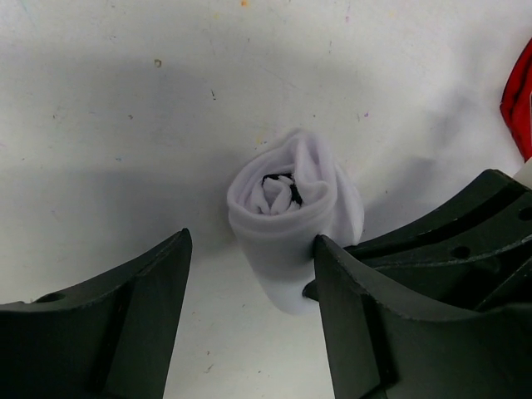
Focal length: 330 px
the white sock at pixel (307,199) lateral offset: 3 centimetres to the right
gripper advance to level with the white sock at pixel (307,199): 2 centimetres
